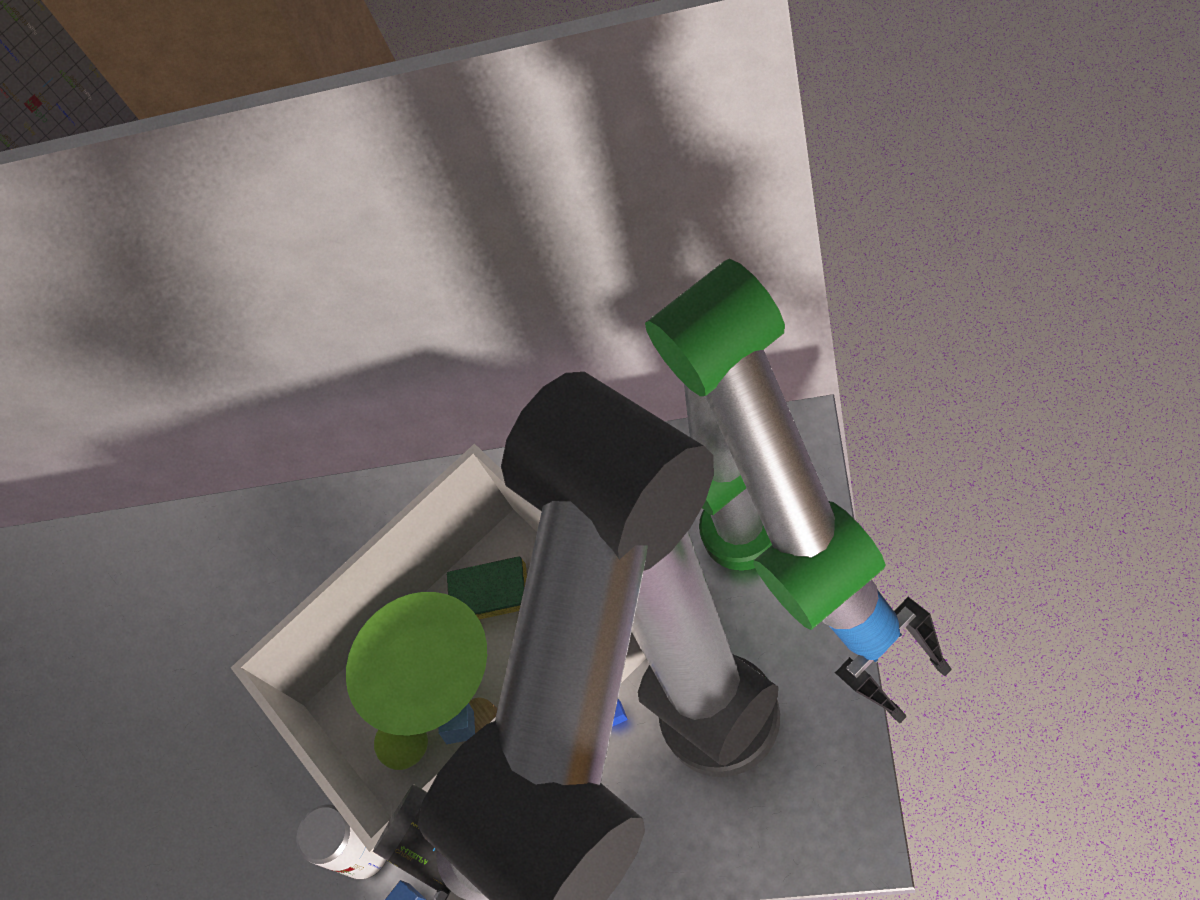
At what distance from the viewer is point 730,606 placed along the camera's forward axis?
4.879 feet

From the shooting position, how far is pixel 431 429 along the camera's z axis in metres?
1.843

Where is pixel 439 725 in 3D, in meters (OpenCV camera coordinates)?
(-0.191, 0.328, 1.404)

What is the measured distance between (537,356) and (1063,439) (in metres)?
1.222

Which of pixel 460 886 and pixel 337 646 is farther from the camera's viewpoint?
pixel 337 646

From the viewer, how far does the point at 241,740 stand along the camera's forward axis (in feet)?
5.134

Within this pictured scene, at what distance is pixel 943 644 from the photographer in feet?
7.287

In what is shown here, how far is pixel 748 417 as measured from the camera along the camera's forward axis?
99.0 cm

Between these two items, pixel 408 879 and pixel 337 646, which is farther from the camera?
pixel 337 646

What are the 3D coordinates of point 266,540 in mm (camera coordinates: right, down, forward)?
(-481, 131, 1704)

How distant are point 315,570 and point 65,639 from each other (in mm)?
391

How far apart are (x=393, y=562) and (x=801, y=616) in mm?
634

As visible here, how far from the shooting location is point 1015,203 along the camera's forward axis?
8.651 feet

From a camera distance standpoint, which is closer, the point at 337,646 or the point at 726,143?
the point at 726,143

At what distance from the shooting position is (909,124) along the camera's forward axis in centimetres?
281.2

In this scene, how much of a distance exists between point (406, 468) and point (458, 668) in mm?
365

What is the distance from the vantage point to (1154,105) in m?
2.669
